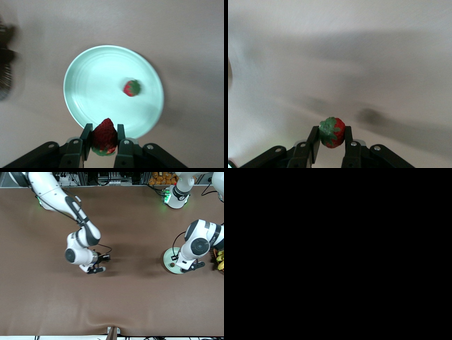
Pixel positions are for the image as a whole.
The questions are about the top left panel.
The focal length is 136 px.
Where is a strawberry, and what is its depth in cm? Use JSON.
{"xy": [104, 135], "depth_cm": 13.9}
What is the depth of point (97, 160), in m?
0.359
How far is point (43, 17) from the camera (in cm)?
27.5
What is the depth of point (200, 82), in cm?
23.7
